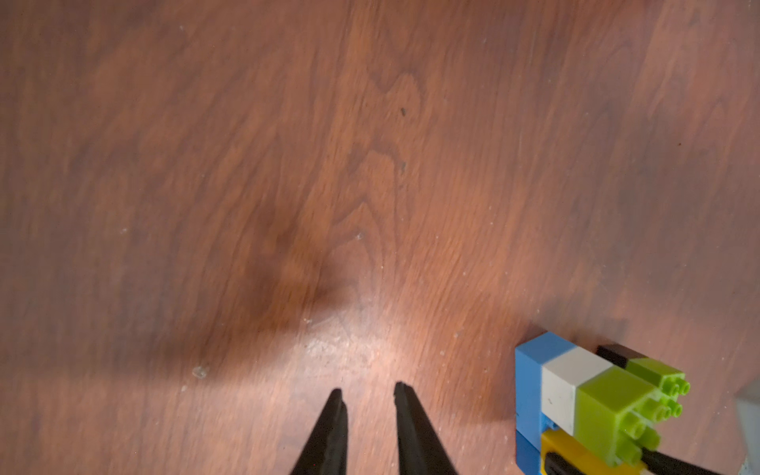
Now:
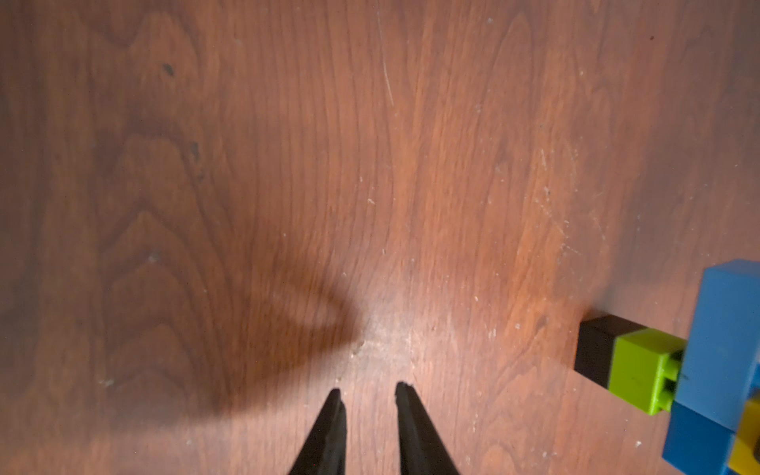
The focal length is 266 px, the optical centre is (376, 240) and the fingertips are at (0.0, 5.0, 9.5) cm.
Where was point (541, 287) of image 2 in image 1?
[578, 312]
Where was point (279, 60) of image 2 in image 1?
[464, 117]
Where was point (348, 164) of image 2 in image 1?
[485, 195]
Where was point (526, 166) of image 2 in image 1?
[587, 219]
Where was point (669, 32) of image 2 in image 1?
[690, 142]
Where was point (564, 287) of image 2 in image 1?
[593, 316]
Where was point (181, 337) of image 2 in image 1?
[359, 298]
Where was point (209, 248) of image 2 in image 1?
[392, 237]
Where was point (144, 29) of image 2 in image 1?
[397, 83]
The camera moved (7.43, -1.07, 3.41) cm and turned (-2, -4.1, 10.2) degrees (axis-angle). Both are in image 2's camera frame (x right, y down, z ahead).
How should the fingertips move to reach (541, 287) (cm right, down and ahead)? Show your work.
In image 1: (578, 312)
Lens distortion: small
Corrected for the turn = (578, 312) rotated by (2, 4.1, -10.2) degrees = (618, 266)
Shift in x = 618 - 541 = 77 px
Pixels from centre = 618 - 376 = 242 px
Depth = (focal length · move right - pixels from centre · move ahead) / shift = (266 · 7.43 - 242 · 3.41) / 77 = (1976.38 - 825.22) / 77 = 1151.16 / 77 = 15.0 cm
Right of the camera ≈ 9.3 cm
Down from the camera ≈ 2.5 cm
From the fingertips = (right, down, depth) - fingertips = (9.3, 2.5, 15.0) - (0.0, 5.0, 9.5) = (9.3, -2.5, 5.5) cm
Between the fingers? no
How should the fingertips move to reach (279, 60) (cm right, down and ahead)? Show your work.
In image 1: (464, 117)
Lens distortion: small
Corrected for the turn = (464, 117) rotated by (2, 4.1, -10.2) degrees = (462, 86)
Shift in x = 462 - 279 = 183 px
Pixels from centre = 462 - 376 = 86 px
Depth = (focal length · move right - pixels from centre · move ahead) / shift = (266 · 7.43 - 86 · 3.41) / 183 = (1976.38 - 293.26) / 183 = 1683.12 / 183 = 9.2 cm
Right of the camera ≈ -3.4 cm
Down from the camera ≈ -5.9 cm
From the fingertips = (right, down, depth) - fingertips = (-3.4, -5.9, 9.2) - (0.0, 5.0, 9.5) = (-3.4, -10.9, -0.3) cm
Between the fingers? no
